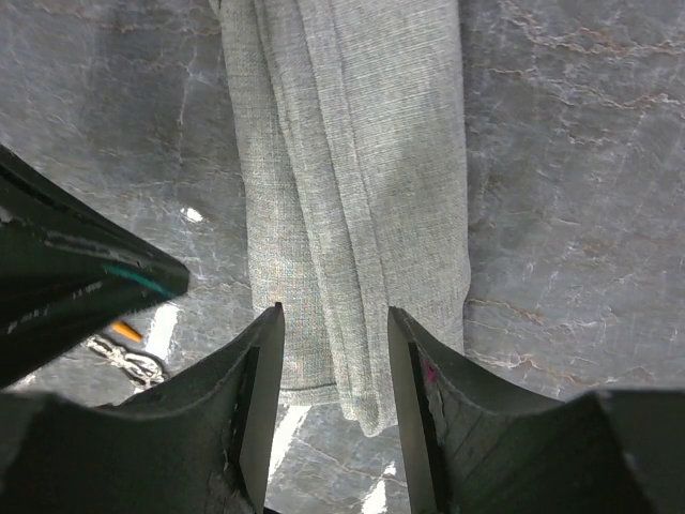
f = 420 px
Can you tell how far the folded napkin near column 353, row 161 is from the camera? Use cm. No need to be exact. Approximately 16 centimeters
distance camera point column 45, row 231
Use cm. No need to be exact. Approximately 11 centimeters
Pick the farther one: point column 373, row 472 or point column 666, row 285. Point column 373, row 472
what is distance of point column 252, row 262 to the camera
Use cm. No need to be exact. Approximately 19 centimeters
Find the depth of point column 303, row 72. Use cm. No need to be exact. Approximately 15 centimeters
